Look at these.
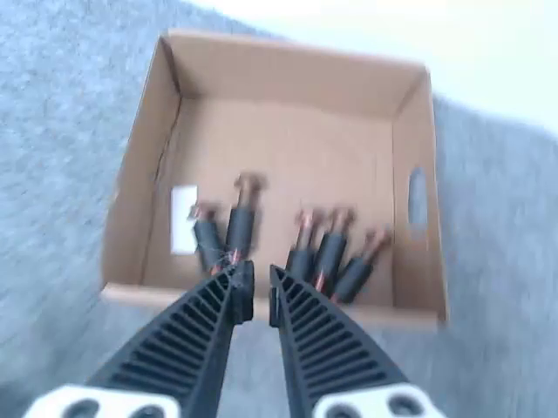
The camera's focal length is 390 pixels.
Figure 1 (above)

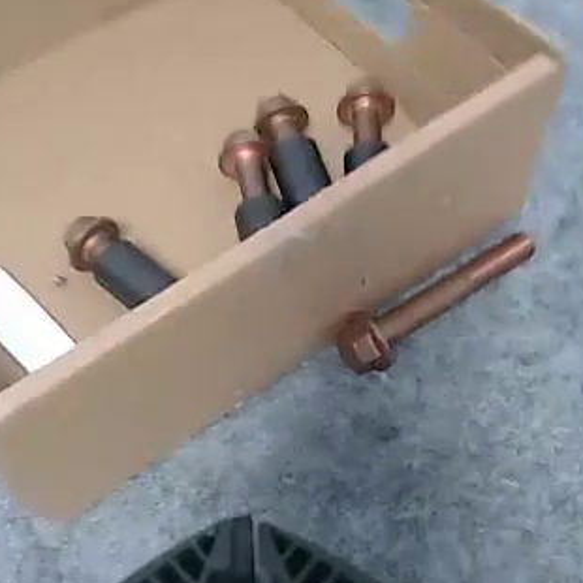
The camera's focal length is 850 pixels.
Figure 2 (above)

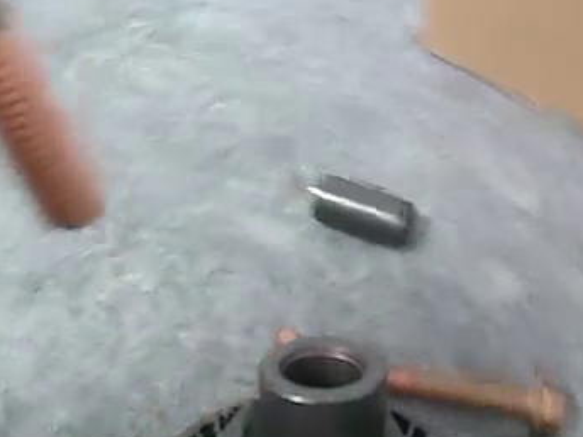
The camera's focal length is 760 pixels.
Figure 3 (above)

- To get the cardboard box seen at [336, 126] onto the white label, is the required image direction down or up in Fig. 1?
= down
